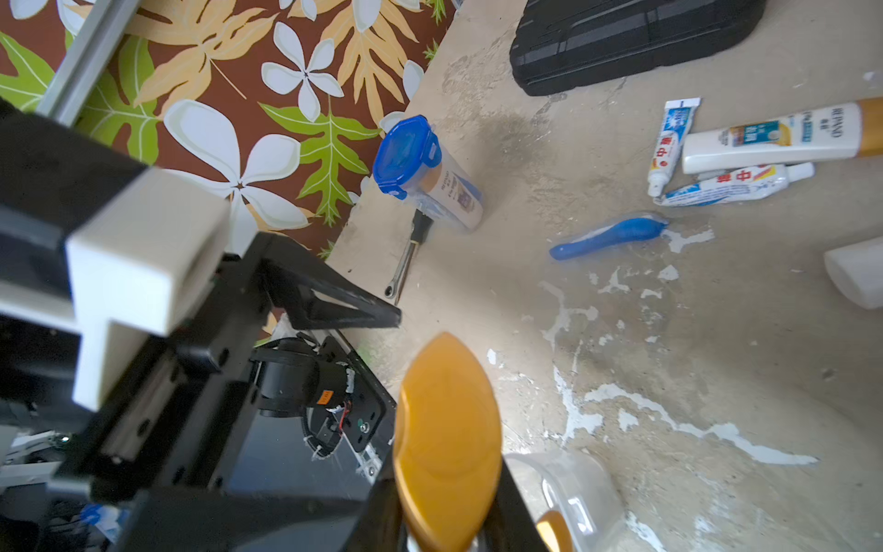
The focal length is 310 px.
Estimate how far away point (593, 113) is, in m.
0.39
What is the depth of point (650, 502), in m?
0.24
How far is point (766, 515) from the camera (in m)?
0.21
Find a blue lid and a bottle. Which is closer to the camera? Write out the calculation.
Blue lid: pixel (409, 146), depth ≈ 34.5 cm
Bottle: pixel (768, 142), depth ≈ 24.8 cm
Comparison: 24.8 < 34.5
Answer: bottle
